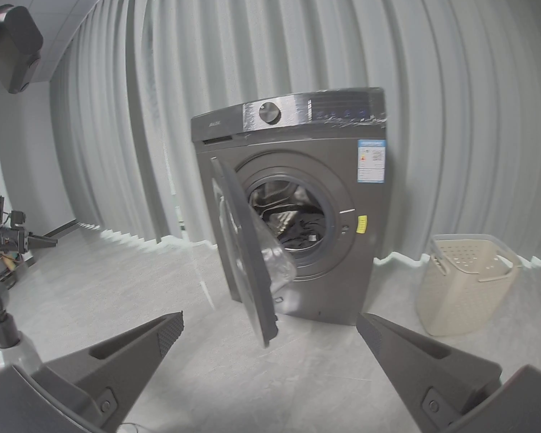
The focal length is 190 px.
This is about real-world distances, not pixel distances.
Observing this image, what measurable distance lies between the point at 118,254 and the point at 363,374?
2.006 meters

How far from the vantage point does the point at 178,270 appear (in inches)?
46.75

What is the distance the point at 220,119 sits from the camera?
531 millimetres

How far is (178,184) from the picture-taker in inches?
52.16

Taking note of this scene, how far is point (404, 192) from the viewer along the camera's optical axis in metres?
0.892

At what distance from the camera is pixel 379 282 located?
0.898 m

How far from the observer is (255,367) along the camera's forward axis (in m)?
0.570

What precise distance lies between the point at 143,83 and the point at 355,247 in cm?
165.2

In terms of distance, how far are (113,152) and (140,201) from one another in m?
0.482

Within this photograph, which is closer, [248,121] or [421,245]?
[248,121]

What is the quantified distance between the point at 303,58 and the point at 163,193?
1.342 metres

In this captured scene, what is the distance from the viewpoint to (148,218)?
53.35 inches

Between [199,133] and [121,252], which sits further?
[121,252]

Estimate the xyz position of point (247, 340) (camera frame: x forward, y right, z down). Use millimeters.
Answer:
(684, -94, 517)

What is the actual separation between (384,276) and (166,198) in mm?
1625

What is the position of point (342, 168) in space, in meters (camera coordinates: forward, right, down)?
(0.470, 0.190, -0.126)

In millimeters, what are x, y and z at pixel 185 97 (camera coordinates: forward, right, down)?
(1032, -548, -784)

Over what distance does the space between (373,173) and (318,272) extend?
36.8 centimetres

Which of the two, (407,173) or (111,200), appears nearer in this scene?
(407,173)

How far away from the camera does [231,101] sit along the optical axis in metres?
0.996

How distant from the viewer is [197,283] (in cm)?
105.1

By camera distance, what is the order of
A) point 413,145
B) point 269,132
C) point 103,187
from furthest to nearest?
1. point 103,187
2. point 413,145
3. point 269,132

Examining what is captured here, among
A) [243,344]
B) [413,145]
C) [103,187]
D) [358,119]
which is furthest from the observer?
[103,187]
